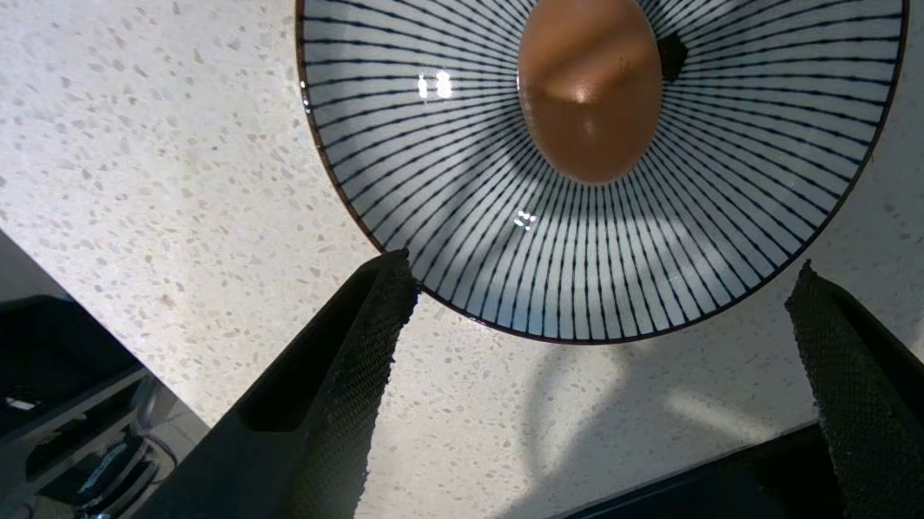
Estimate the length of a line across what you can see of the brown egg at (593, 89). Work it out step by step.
Real size ≈ 4.1 cm
Edge pixels: (519, 89), (661, 89)
Apparent size = 661 - 519 = 142 px
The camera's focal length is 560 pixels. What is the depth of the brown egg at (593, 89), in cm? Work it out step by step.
Distance = focal length * real size / apparent size = 560 * 4.1 / 142 = 16.2 cm
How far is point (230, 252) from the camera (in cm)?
22.1
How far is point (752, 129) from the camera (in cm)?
19.8
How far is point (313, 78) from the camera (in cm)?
16.5
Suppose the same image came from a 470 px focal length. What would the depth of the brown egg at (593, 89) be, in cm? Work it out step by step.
Distance = focal length * real size / apparent size = 470 * 4.1 / 142 = 13.6 cm
